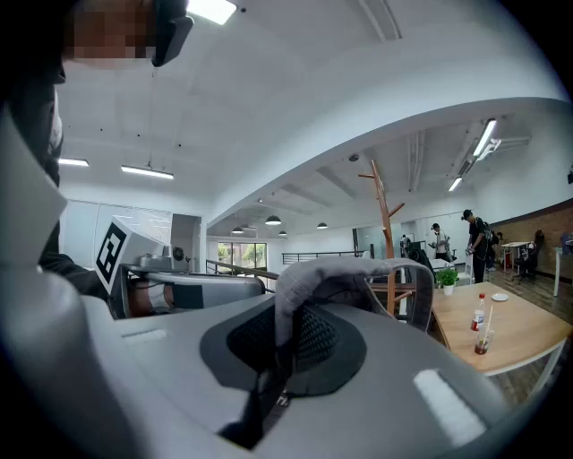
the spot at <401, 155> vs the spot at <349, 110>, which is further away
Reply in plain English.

the spot at <401, 155>

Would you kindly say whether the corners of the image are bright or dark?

They are dark.

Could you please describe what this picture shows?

It is a wide-angle view of a bright indoor space with white walls, showing grey equipment with a strap up close, a wooden table holding a few items, and several people in the room.

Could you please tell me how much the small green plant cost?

Sorry, the photo can't show its price.

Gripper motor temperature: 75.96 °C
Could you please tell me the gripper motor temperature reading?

75.96 °C

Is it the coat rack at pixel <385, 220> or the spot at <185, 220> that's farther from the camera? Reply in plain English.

I think the spot at <185, 220>.

